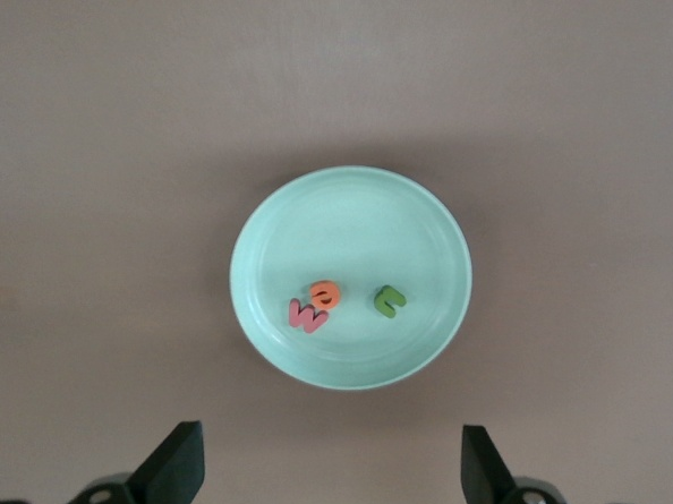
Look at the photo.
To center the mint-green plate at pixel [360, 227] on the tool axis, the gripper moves 0 in right and 3 in up.
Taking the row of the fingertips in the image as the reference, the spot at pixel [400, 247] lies above it.
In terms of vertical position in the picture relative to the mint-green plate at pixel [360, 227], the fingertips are further down.
